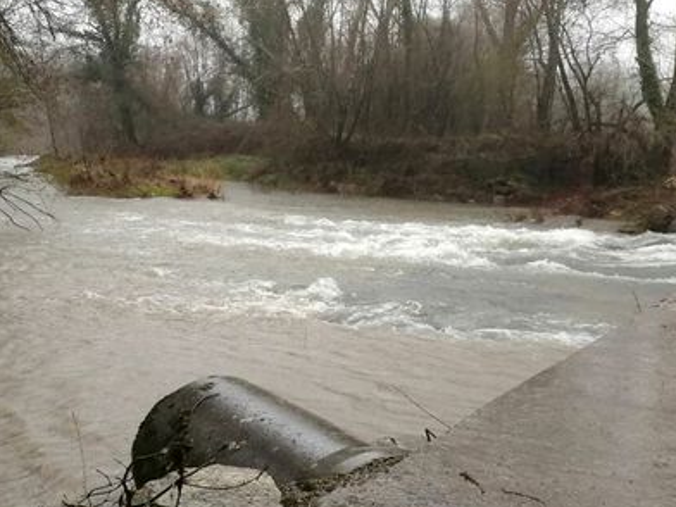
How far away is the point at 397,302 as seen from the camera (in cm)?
914

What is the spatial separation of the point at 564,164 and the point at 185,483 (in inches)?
852

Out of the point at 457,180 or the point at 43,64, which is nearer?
the point at 43,64

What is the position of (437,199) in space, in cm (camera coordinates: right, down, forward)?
(318, -174, 2444)

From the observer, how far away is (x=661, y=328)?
513 cm

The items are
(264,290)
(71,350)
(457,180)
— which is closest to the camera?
(71,350)

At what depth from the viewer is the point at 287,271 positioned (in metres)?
11.2

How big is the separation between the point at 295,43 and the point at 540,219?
47.9 ft

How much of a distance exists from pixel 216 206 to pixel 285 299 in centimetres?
1294

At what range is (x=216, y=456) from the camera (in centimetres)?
324

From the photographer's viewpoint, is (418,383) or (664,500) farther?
(418,383)

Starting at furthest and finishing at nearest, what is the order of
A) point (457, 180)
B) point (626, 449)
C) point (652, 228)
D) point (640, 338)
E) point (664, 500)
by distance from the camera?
point (457, 180), point (652, 228), point (640, 338), point (626, 449), point (664, 500)

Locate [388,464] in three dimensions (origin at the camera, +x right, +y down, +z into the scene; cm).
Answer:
(19, 80, 288)

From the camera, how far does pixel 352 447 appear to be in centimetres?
319

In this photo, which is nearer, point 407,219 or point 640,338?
point 640,338

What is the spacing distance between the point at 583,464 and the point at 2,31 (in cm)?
601

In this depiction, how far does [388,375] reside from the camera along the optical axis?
6.42 metres

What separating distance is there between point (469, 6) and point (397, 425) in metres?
27.8

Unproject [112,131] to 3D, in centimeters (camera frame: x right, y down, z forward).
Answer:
(-1214, -656, 4189)

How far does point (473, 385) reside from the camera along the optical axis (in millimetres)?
6114

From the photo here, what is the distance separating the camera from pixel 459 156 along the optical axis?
25.0m

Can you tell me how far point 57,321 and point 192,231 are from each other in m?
7.49

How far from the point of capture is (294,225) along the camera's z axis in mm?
17145
